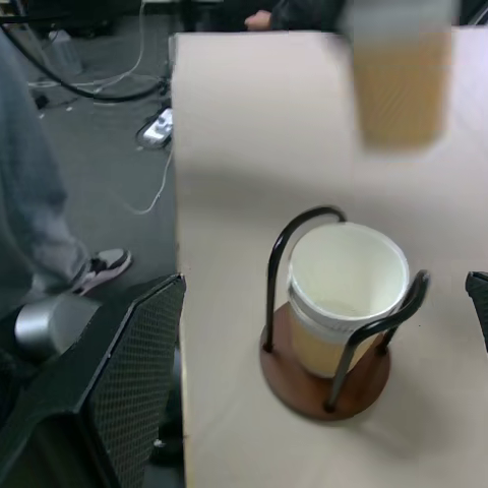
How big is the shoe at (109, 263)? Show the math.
True span ≈ 17.3 cm
Opposite edges: (82, 278), (130, 253)
Span in pixels = √((130 - 82)² + (278 - 253)²) = 54 px
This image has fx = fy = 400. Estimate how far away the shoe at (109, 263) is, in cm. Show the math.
Depth = focal length · true span / span in pixels = 400 · 17.3 / 54 = 128.1 cm
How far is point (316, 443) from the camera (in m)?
0.284
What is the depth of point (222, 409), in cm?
29.5
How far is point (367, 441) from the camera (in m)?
0.286
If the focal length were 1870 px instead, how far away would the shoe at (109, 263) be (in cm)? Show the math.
Depth = focal length · true span / span in pixels = 1870 · 17.3 / 54 = 599.1 cm
